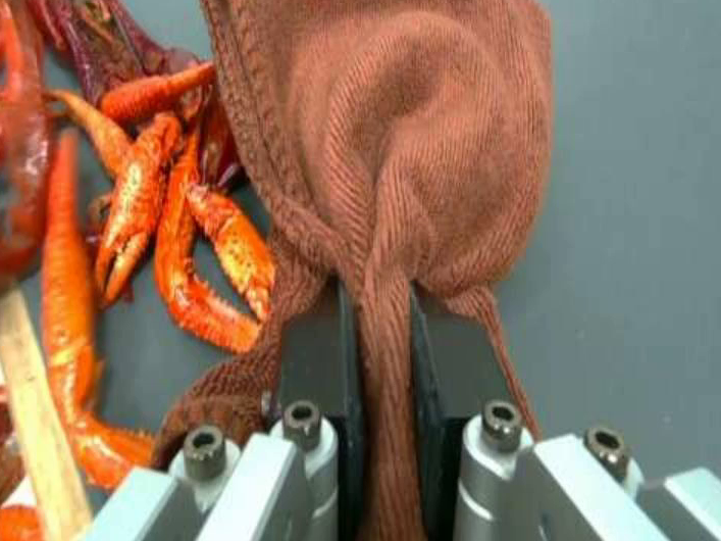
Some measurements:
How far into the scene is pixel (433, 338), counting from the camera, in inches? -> 4.0
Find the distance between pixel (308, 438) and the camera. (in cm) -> 8.1
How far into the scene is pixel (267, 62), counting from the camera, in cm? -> 13.7
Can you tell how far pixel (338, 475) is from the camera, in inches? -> 3.3
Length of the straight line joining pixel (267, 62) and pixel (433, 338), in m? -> 0.076
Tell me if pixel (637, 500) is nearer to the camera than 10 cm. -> yes
